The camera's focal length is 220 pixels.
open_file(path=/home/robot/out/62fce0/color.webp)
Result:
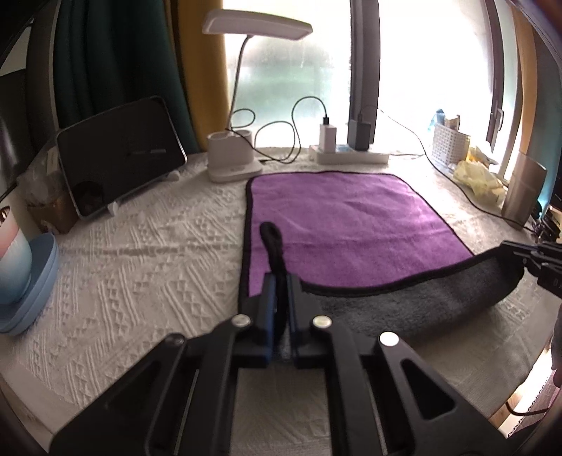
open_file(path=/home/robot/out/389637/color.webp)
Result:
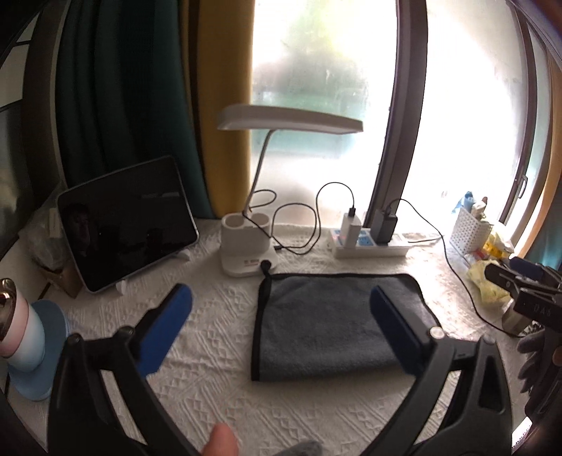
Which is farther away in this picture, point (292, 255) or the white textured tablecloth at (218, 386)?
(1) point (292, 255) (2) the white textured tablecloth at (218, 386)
(1)
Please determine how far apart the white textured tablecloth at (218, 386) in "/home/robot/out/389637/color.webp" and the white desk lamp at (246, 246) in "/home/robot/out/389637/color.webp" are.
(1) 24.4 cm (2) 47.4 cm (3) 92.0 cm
(1)
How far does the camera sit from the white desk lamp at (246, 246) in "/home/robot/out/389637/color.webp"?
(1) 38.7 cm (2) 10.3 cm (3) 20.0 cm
(1)
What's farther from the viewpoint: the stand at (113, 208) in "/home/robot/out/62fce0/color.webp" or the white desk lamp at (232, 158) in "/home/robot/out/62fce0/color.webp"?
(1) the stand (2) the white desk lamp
(2)
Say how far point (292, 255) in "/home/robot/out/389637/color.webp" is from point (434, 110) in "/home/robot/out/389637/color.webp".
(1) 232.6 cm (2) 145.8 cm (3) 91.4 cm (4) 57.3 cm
(4)
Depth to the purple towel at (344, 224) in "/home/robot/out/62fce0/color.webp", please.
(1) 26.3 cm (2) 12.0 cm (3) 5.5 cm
(1)
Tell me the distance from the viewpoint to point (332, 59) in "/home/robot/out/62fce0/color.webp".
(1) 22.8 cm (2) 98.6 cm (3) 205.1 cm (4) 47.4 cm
(4)
